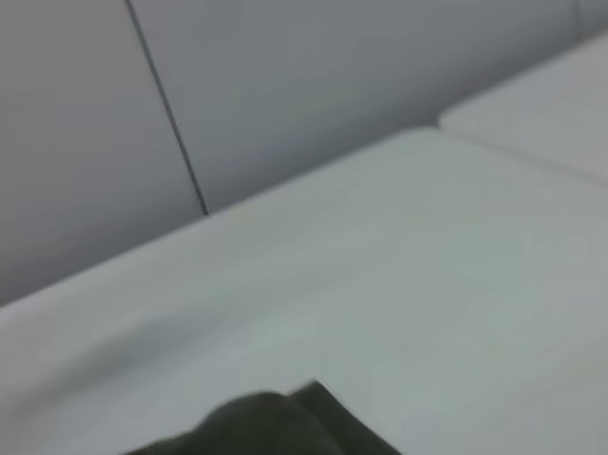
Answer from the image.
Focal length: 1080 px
true distance point x=253, y=205 to point x=411, y=326 (m) ... 0.292
nearer to lens (point x=445, y=330 / point x=343, y=60) ... point x=445, y=330
point x=551, y=174 minus point x=411, y=326 depth (m) ... 0.134
distance camera to point x=253, y=205 (m) ... 0.896
point x=208, y=244 → point x=551, y=174 length (m) ... 0.265
